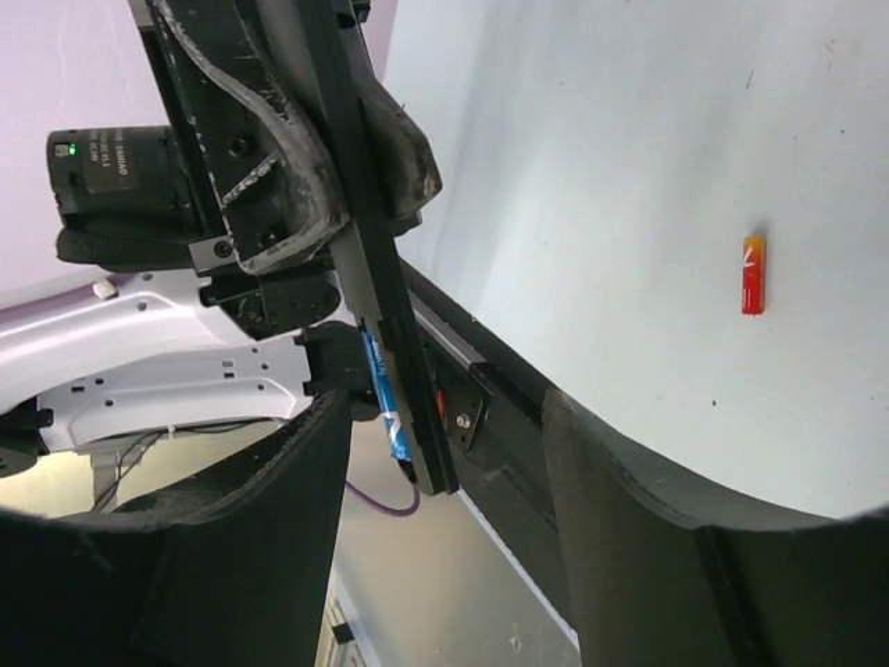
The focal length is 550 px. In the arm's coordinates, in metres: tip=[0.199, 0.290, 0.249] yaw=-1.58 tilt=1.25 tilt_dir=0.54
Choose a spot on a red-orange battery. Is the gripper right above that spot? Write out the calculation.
Red-orange battery: pixel (754, 243)
Going straight down, the gripper lands at: (446, 398)
Gap right in the image ≈ -0.029 m, after correcting for the viewing angle (in raw pixels, the point is right of the landing spot)
Gap up in the image ≈ 0.074 m
Image right, in the arm's axes = (cos(yaw), sin(yaw)) = (cos(-1.58), sin(-1.58)) = (-0.009, -1.000)
Image up, in the arm's axes = (-sin(yaw), cos(yaw)) = (1.000, -0.009)
Move = gap right · image right + gap up · image up = -0.029 · (-0.009, -1.000) + 0.074 · (1.000, -0.009) = (0.074, 0.028) m
Goal = tip + move = (0.199, 0.290) + (0.074, 0.028) = (0.273, 0.318) m
Length of the move = √(0.074² + 0.028²) = 0.079 m
Lined up (within 0.02 m)? 0.079 ≥ 0.02, so no
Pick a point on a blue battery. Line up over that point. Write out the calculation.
Blue battery: pixel (399, 448)
Going straight down, the gripper lands at: (446, 398)
Gap right in the image ≈ -0.017 m
Gap up in the image ≈ -0.015 m
Image right, in the arm's axes = (cos(yaw), sin(yaw)) = (cos(-1.58), sin(-1.58)) = (-0.009, -1.000)
Image up, in the arm's axes = (-sin(yaw), cos(yaw)) = (1.000, -0.009)
Move = gap right · image right + gap up · image up = -0.017 · (-0.009, -1.000) + (-0.015) · (1.000, -0.009) = (-0.015, 0.017) m
Goal = tip + move = (0.199, 0.290) + (-0.015, 0.017) = (0.184, 0.307) m
Length of the move = √((-0.015)² + 0.017²) = 0.023 m
Lined up before moving (within 0.02 m)? 0.023 ≥ 0.02, so no
